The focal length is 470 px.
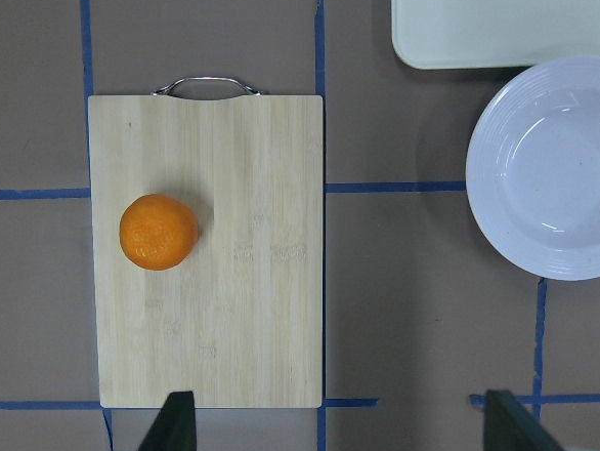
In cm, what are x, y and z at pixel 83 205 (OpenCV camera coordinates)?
(-23.2, -2.1, 50.8)

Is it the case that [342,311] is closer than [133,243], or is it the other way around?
[133,243]

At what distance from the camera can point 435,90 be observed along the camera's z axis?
499 millimetres

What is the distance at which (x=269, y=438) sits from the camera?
53.0 cm

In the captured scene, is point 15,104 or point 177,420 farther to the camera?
point 15,104

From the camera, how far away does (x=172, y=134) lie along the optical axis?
49.1 cm

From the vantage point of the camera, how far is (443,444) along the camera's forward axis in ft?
1.747

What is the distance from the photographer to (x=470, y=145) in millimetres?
471

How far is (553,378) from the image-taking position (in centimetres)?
52.7

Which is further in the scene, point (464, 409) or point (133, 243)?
point (464, 409)

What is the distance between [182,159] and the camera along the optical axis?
49.2 centimetres

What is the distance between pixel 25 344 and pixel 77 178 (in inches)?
7.64

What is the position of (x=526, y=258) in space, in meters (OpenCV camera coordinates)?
(0.231, 0.034, 0.485)

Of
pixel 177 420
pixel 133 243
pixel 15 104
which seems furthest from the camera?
pixel 15 104

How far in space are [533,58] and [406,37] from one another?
13.4cm

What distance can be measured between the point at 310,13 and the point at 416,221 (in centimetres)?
24.3

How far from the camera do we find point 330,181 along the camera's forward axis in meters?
0.506

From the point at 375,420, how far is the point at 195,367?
0.209m

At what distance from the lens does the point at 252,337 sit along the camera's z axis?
0.509m

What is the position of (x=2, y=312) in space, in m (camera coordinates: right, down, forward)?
(-0.327, 0.095, 0.518)

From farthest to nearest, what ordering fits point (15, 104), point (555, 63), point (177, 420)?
point (15, 104), point (555, 63), point (177, 420)

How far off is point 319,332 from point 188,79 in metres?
0.301

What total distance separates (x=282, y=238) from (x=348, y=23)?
232 mm
